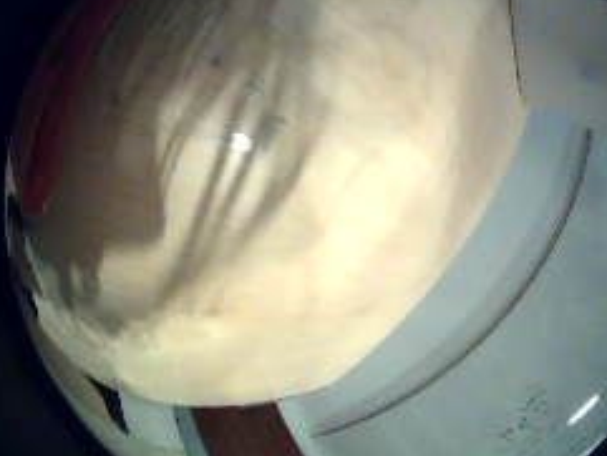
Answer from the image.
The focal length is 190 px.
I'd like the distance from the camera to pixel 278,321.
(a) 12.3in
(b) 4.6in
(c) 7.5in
(b)
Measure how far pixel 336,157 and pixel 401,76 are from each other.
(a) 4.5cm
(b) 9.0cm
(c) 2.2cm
(a)
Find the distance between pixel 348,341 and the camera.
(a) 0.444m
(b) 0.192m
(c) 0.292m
(b)
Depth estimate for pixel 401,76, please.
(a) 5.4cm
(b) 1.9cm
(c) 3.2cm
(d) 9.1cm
(a)
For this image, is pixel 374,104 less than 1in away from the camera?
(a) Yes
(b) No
(b)
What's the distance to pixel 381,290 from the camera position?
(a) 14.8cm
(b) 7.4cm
(a)
